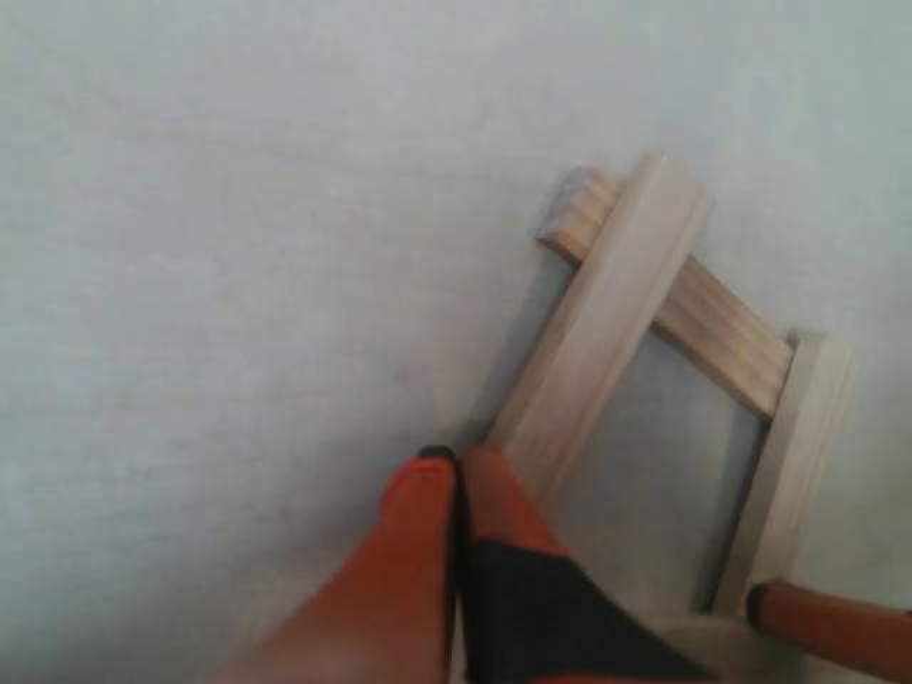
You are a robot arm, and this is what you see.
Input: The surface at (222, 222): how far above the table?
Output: 0.0 cm.
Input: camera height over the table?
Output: 11.1 cm.
